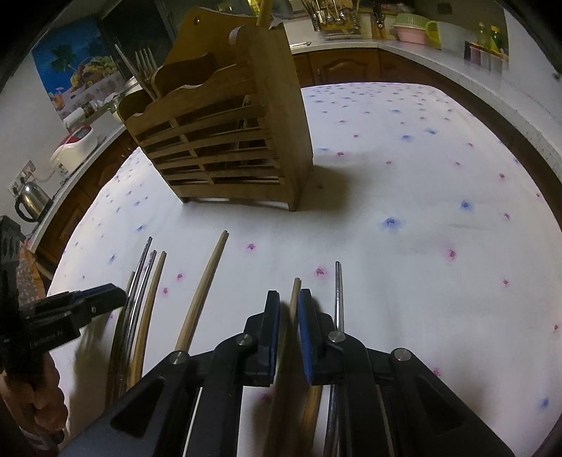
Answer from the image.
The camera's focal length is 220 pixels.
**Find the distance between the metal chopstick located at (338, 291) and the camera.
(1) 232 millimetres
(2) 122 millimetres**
(2) 122 millimetres

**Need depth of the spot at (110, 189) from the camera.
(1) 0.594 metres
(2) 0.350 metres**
(2) 0.350 metres

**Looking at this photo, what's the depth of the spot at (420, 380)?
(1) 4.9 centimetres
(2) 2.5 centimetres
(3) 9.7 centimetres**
(1) 4.9 centimetres

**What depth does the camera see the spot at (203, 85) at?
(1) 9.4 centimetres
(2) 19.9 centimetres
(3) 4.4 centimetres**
(1) 9.4 centimetres

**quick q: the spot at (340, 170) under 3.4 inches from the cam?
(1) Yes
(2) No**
(2) No

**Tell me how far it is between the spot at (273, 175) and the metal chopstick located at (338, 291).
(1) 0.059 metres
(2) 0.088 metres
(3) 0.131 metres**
(2) 0.088 metres

